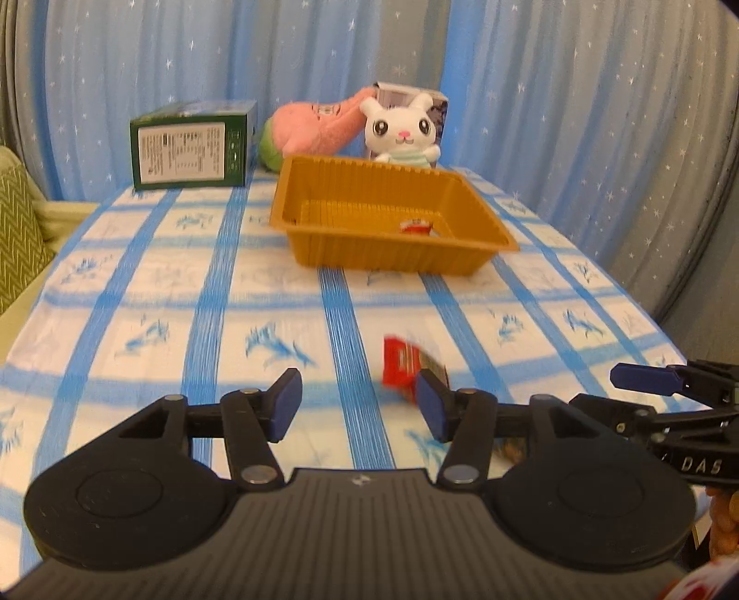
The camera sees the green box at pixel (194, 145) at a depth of 18.4 inches.
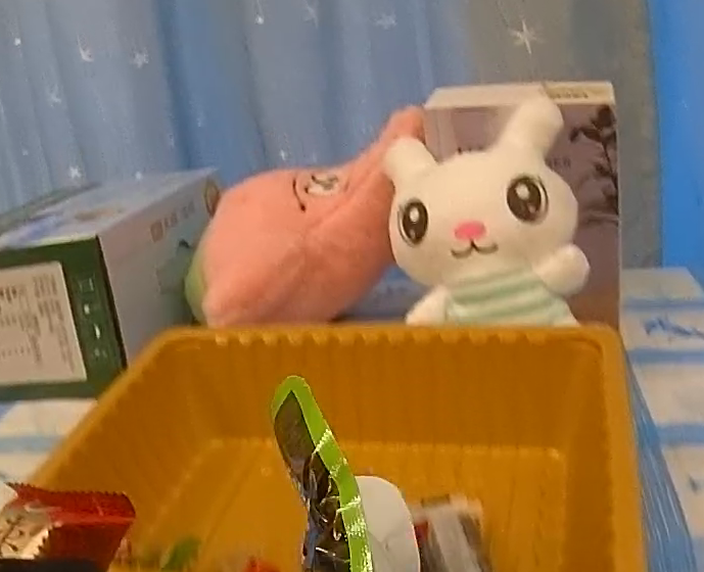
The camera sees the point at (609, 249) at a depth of 20.4 inches.
